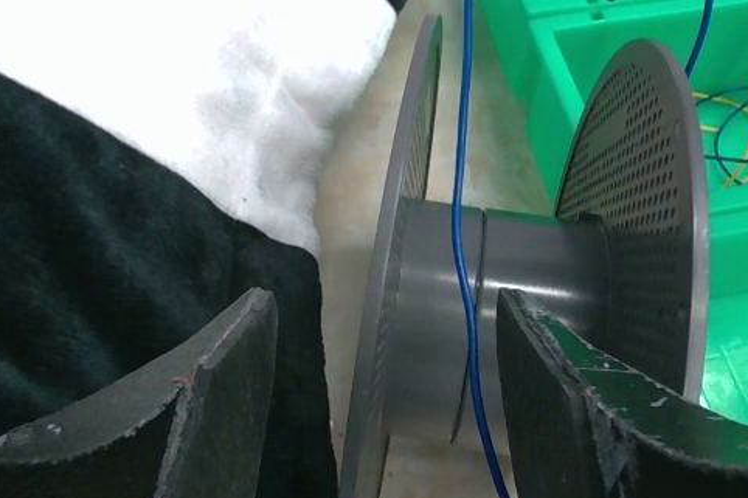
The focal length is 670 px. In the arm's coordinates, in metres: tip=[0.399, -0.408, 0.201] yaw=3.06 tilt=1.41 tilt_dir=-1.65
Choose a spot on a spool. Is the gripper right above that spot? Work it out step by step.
Spool: at (606, 258)
Spot straight below the gripper: (386, 310)
Gap right in the image ≈ 0.065 m
Gap up in the image ≈ 0.036 m
Image right, in the arm's axes = (cos(yaw), sin(yaw)) = (cos(3.06), sin(3.06)) = (-0.997, 0.082)
Image up, in the arm's axes = (-sin(yaw), cos(yaw)) = (-0.082, -0.997)
Move = gap right × image right + gap up × image up = 0.065 × (-0.997, 0.082) + 0.036 × (-0.082, -0.997) = (-0.068, -0.031) m
New position = tip + move = (0.399, -0.408) + (-0.068, -0.031) = (0.331, -0.439) m
Distance to move = √((-0.068)² + (-0.031)²) = 0.075 m
Lined up (within 0.02 m)? 0.075 ≥ 0.02, so no
